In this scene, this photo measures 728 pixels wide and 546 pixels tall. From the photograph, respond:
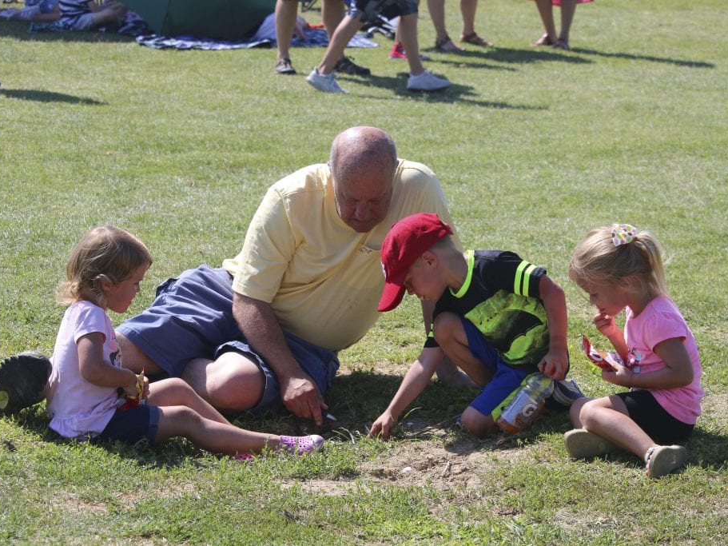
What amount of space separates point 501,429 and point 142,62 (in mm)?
15671

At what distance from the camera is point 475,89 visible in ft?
74.4

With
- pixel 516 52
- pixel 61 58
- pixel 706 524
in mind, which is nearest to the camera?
pixel 706 524

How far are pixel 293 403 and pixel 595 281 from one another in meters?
1.51

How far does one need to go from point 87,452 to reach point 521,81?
56.3 ft

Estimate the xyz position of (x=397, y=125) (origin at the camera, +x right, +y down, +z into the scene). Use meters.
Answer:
(0.32, -1.40, 18.81)

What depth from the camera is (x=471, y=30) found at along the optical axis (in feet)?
94.8

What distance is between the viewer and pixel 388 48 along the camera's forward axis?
27.2 metres

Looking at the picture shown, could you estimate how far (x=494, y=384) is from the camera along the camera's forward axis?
26.9ft

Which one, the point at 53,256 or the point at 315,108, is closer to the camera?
the point at 53,256

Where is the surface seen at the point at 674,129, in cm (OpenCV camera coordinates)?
(308, -143, 1971)

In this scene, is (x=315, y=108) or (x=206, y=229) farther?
(x=315, y=108)

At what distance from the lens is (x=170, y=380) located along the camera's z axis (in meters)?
8.04

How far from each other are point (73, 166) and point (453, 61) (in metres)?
11.1

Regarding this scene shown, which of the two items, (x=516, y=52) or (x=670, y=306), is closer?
(x=670, y=306)

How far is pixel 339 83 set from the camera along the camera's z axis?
73.1 ft

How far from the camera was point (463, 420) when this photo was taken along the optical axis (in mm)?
8248

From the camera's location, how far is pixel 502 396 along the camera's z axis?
8.13m

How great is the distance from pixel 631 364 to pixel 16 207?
22.5 ft

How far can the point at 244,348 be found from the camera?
28.5 feet

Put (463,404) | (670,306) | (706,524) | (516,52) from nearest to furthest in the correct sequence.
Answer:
(706,524), (670,306), (463,404), (516,52)

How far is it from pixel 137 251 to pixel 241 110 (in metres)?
11.6

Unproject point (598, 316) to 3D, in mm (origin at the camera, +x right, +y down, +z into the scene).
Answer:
(935, 175, 7922)
